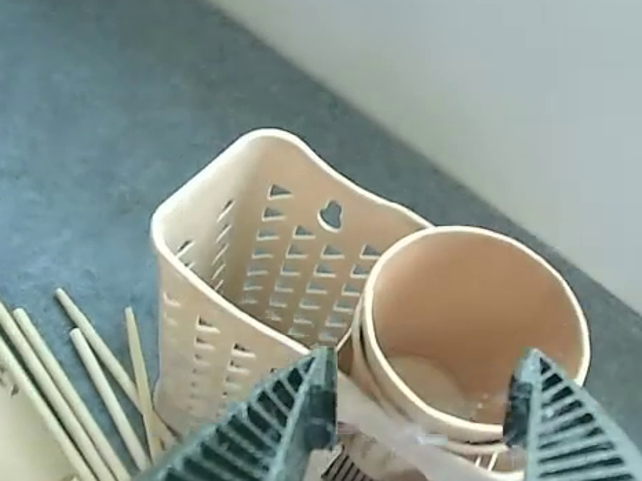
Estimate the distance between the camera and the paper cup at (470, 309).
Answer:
Approx. 23.4 cm
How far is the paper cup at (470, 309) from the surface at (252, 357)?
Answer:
Approx. 8.4 cm
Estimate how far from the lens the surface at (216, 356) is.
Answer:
Approx. 23.7 cm
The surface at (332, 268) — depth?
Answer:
Approx. 27.9 cm
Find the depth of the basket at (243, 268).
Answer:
Approx. 31.3 cm
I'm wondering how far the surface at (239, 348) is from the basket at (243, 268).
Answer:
Approx. 9.2 cm
